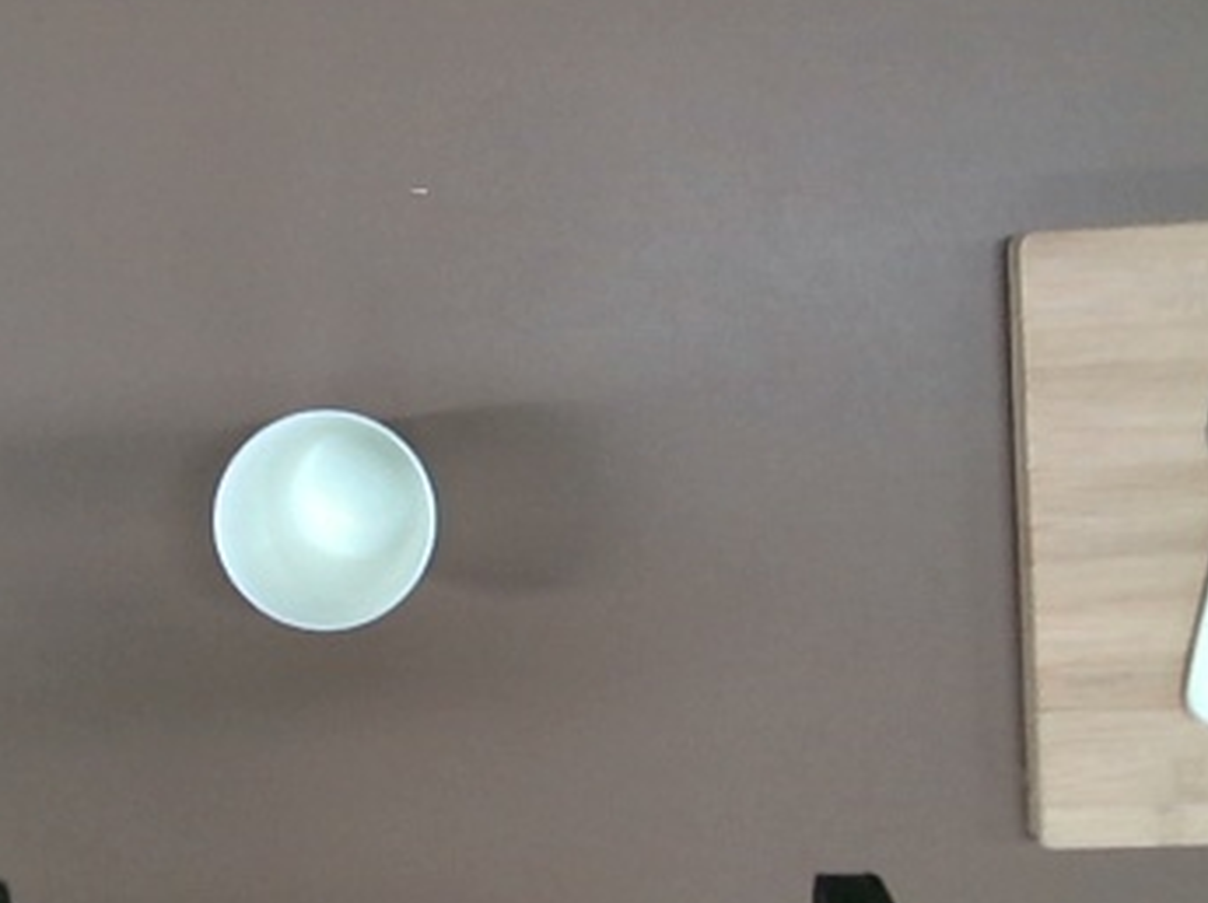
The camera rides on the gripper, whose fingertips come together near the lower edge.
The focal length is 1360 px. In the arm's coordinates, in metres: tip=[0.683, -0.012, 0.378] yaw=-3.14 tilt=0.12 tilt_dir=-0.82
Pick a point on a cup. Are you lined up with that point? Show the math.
Cup: pixel (327, 512)
Spot straight below the gripper: (544, 526)
Error right in the picture ≈ -0.087 m
Error up in the picture ≈ 0.006 m
Picture right, in the arm's axes = (cos(yaw), sin(yaw)) = (cos(-3.14), sin(-3.14)) = (-1.000, -0.002)
Picture up, in the arm's axes = (-sin(yaw), cos(yaw)) = (0.002, -1.000)
Move = error right × picture right + error up × picture up = -0.087 × (-1.000, -0.002) + 0.006 × (0.002, -1.000) = (0.087, -0.006) m
Target = tip + move = (0.683, -0.012) + (0.087, -0.006) = (0.770, -0.018) m
Distance to move = √(0.087² + (-0.006)²) = 0.087 m
Lined up (within 0.02 m)? 0.087 ≥ 0.02, so no
